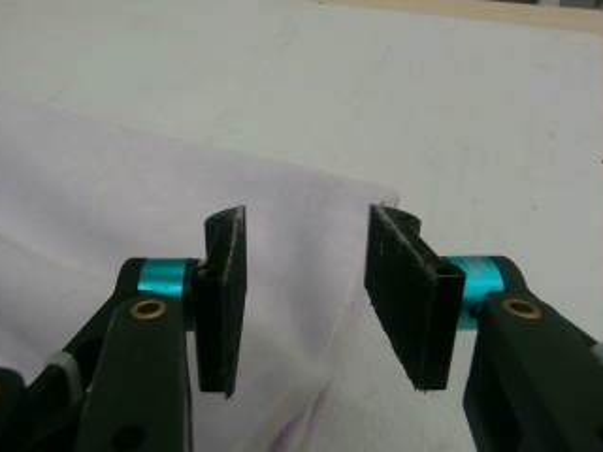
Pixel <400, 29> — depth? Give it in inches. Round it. 12 in
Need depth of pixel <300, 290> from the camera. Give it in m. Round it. 0.17 m
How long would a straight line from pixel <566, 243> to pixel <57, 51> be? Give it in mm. 370 mm
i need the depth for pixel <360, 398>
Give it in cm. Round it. 15 cm
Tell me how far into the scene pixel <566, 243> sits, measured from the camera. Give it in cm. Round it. 19 cm
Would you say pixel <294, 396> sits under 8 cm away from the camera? no
